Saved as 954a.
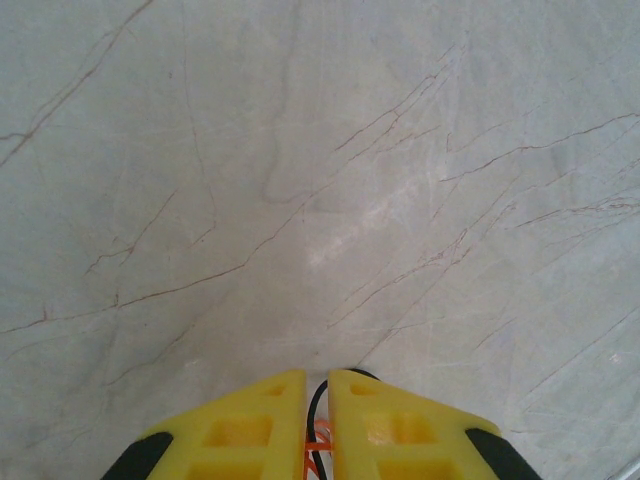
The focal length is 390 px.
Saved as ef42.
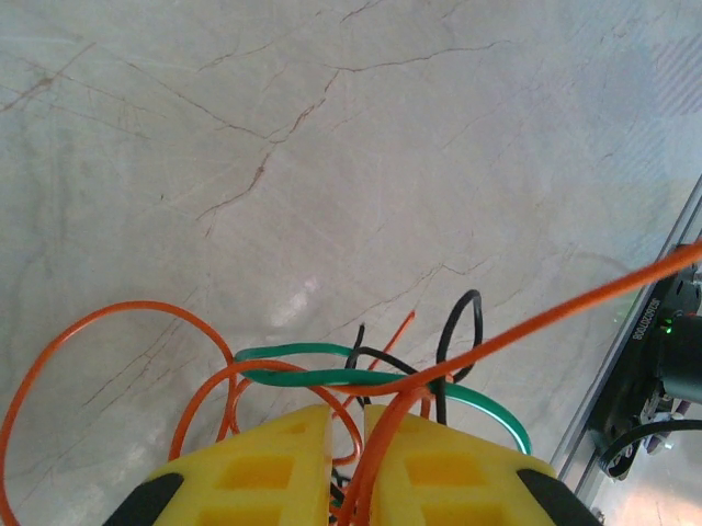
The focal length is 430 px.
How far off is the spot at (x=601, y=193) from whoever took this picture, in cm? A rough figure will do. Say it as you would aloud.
twenty-seven centimetres
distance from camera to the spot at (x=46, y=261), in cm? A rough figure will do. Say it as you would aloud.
ten centimetres
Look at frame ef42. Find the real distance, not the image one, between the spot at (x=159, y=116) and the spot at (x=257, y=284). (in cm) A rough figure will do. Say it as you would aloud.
five centimetres
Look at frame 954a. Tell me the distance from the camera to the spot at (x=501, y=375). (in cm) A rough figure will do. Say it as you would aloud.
fourteen centimetres
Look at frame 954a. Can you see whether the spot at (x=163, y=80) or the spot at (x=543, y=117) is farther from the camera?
the spot at (x=543, y=117)
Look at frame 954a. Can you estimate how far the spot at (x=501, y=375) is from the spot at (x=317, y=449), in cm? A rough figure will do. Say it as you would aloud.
seven centimetres
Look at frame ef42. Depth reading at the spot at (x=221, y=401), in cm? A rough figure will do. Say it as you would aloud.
thirteen centimetres
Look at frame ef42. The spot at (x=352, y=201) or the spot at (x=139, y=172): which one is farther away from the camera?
the spot at (x=352, y=201)
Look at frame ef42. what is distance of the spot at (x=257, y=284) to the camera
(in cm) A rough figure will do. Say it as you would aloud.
thirteen centimetres
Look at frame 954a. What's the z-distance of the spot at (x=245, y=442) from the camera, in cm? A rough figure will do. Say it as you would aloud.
seven centimetres
